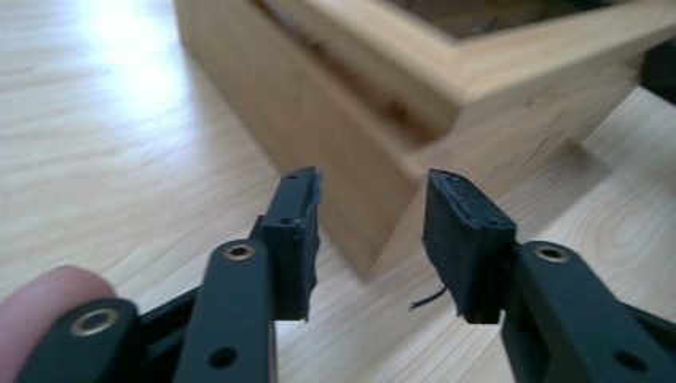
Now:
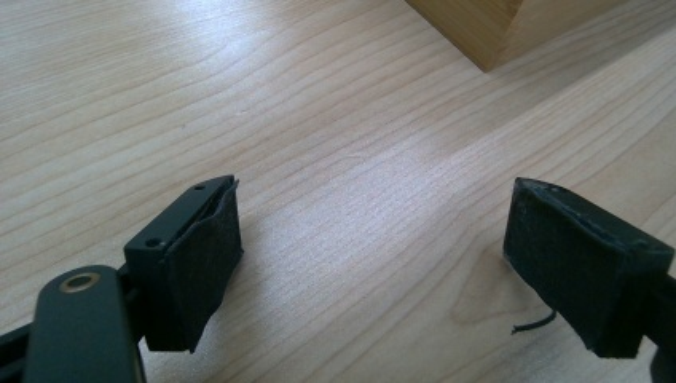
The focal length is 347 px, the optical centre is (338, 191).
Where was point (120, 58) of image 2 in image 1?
[4, 268]
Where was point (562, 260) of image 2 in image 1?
on the gripper
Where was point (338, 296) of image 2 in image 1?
out of view
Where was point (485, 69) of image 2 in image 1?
[361, 281]
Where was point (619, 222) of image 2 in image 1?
on the gripper
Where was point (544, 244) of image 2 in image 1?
on the gripper
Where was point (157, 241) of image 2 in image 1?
on the gripper
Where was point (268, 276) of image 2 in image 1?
out of view
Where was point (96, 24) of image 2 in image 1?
out of view
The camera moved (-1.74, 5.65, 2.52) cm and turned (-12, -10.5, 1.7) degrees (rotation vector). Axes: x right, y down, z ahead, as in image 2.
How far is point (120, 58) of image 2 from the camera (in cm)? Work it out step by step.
Same point in image 1: (4, 268)
Lens distortion: small
Without the rotation = (4, 268) rotated by (12, 10.5, -1.7) degrees = (116, 196)
Parallax in y = 196 - 58 = 138 px
Pixels from centre = 196 - 191 = 5 px
Depth = (focal length * move down - pixels from centre * move ahead) / parallax = (347 * 5.65 - 5 * 2.52) / 138 = (1960.55 - 12.6) / 138 = 1947.95 / 138 = 14.1 cm
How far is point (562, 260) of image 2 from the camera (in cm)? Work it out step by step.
Same point in image 1: it moves with the camera, so can't triangulate
Estimated depth ~ 7.3 cm
